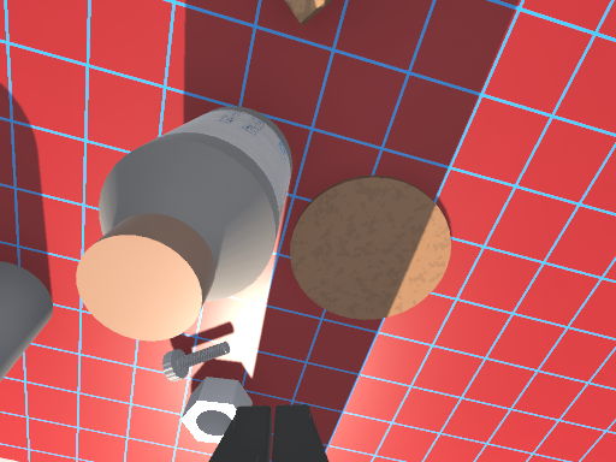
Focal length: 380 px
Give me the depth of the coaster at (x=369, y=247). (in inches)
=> 8.5 inches
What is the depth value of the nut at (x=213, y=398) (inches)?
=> 9.8 inches
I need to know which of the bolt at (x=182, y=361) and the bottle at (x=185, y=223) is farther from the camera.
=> The bolt
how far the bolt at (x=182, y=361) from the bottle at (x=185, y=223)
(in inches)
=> 6.8 inches
